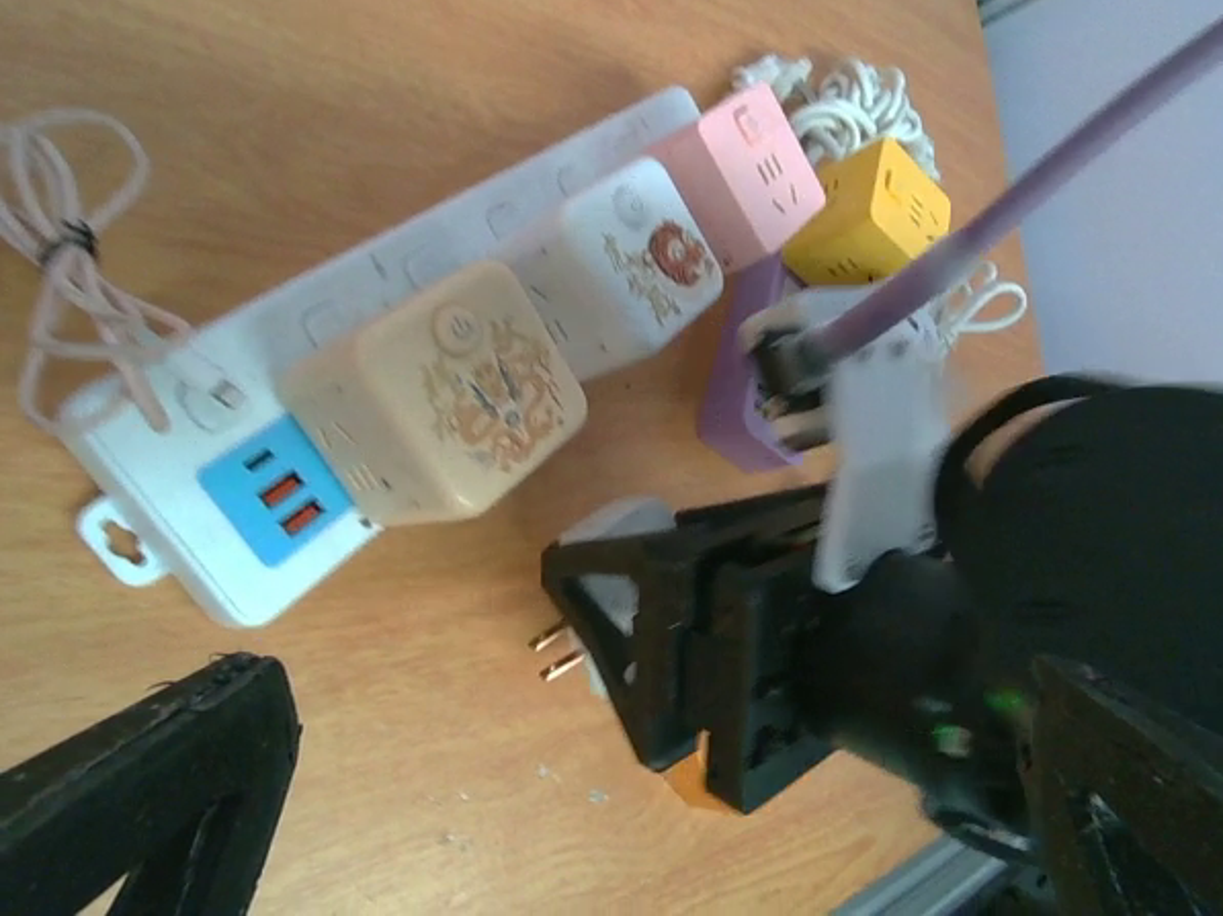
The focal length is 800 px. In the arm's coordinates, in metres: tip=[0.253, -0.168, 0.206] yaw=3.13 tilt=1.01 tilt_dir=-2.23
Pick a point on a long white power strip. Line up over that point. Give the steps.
Long white power strip: pixel (242, 578)
Spot straight below the gripper: (191, 669)
Offset right in the image ≈ 0.001 m
Offset up in the image ≈ 0.024 m
Image right, in the arm's axes = (cos(yaw), sin(yaw)) = (cos(3.13), sin(3.13)) = (-1.000, 0.012)
Image up, in the arm's axes = (-sin(yaw), cos(yaw)) = (-0.012, -1.000)
Move = offset right × image right + offset up × image up = 0.001 × (-1.000, 0.012) + 0.024 × (-0.012, -1.000) = (-0.001, -0.024) m
Target = tip + move = (0.253, -0.168) + (-0.001, -0.024) = (0.252, -0.192) m
Length of the move = √((-0.001)² + (-0.024)²) = 0.024 m
Lined up already (within 0.02 m)? 0.024 ≥ 0.02, so no
